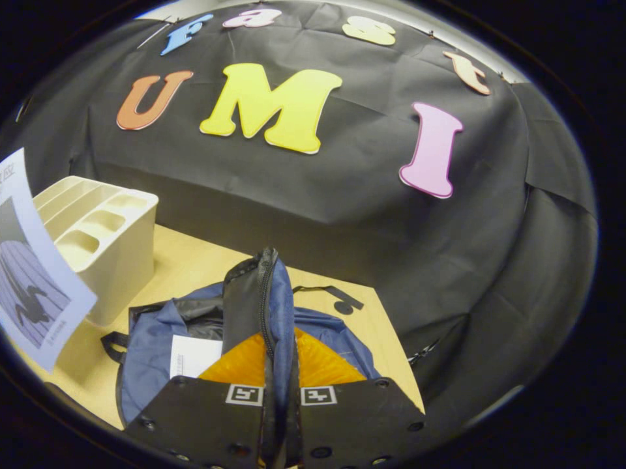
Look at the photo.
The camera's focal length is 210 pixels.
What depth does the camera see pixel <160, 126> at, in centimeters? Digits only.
44
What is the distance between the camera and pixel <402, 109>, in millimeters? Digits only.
426
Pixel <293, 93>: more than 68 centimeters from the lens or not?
Nope.
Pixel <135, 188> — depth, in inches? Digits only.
20
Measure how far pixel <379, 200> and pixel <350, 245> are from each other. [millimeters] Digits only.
160
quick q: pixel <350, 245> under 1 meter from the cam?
Yep.
